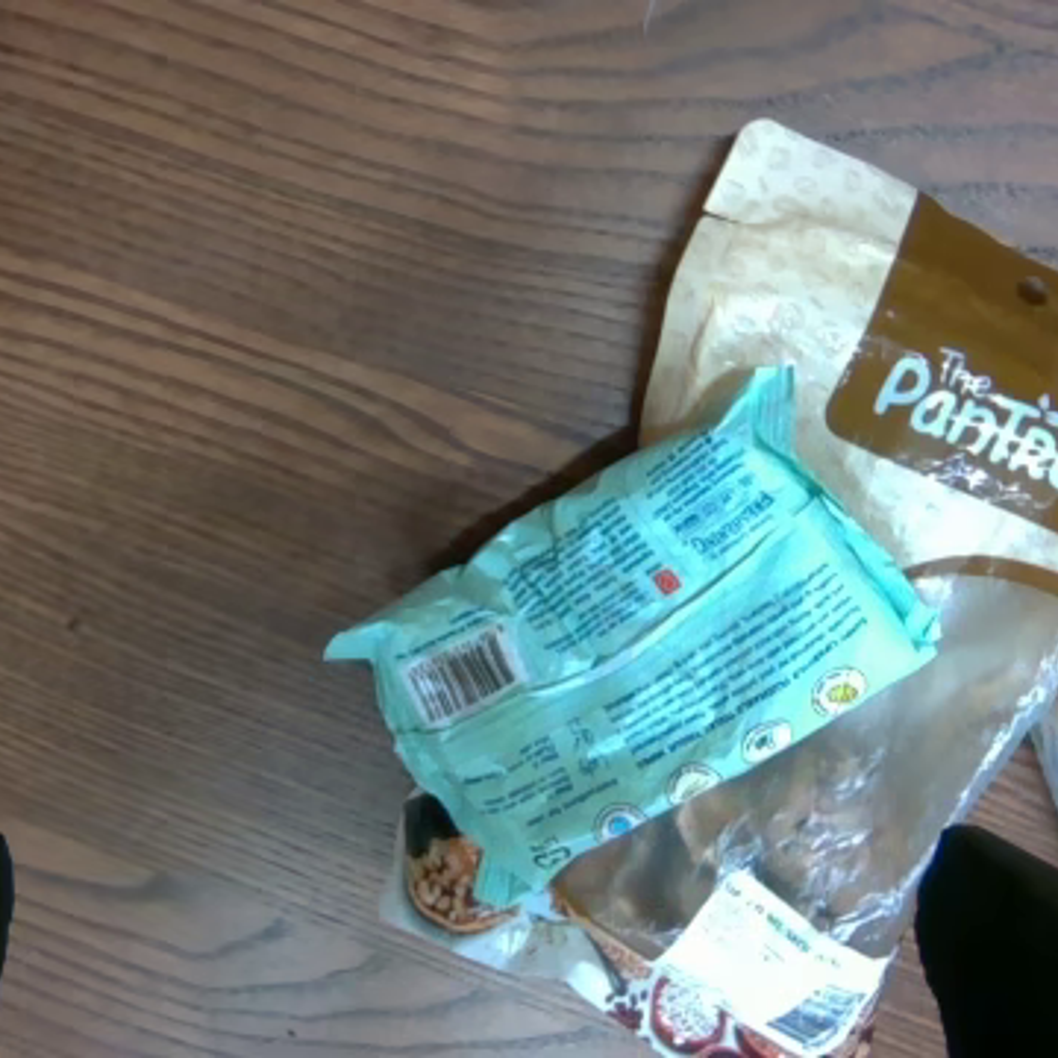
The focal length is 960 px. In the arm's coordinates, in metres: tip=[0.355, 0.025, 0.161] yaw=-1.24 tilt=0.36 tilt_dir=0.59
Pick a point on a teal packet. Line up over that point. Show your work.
Teal packet: pixel (680, 615)
Spot straight below the gripper: (502, 612)
Error right in the picture ~ 0.040 m
Error up in the picture ~ 0.002 m
Picture right, in the arm's axes = (cos(yaw), sin(yaw)) = (cos(-1.24), sin(-1.24)) = (0.325, -0.946)
Picture up, in the arm's axes = (-sin(yaw), cos(yaw)) = (0.946, 0.325)
Move = error right * picture right + error up * picture up = 0.040 * (0.325, -0.946) + 0.002 * (0.946, 0.325) = (0.015, -0.037) m
New position = tip + move = (0.355, 0.025) + (0.015, -0.037) = (0.370, -0.012) m
Distance to move = sqrt(0.015**2 + (-0.037)**2) = 0.040 m
Lined up before the move (within 0.02 m)? 0.040 >= 0.02, so no
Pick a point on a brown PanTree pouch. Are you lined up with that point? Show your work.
Brown PanTree pouch: pixel (1027, 436)
Spot straight below the gripper: (502, 612)
Error right in the picture ~ 0.113 m
Error up in the picture ~ 0.044 m
Picture right, in the arm's axes = (cos(yaw), sin(yaw)) = (cos(-1.24), sin(-1.24)) = (0.325, -0.946)
Picture up, in the arm's axes = (-sin(yaw), cos(yaw)) = (0.946, 0.325)
Move = error right * picture right + error up * picture up = 0.113 * (0.325, -0.946) + 0.044 * (0.946, 0.325) = (0.078, -0.093) m
New position = tip + move = (0.355, 0.025) + (0.078, -0.093) = (0.433, -0.068) m
Distance to move = sqrt(0.078**2 + (-0.093)**2) = 0.121 m
Lined up (within 0.02 m)? 0.121 >= 0.02, so no
